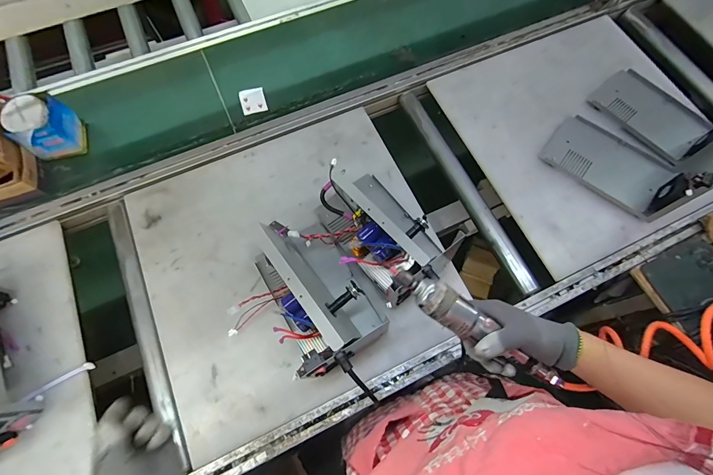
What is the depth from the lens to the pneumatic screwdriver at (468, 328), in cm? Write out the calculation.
Opposite edges: (397, 269), (553, 385)
Actual size across the line of sight ≈ 22.9 cm
Size in pixels = √((553 − 397)² + (385 − 269)²) = 194 px
Focal length ≈ 360 px
Depth = focal length × actual size ÷ size in pixels = 360 × 22.9 ÷ 194 = 42.5 cm
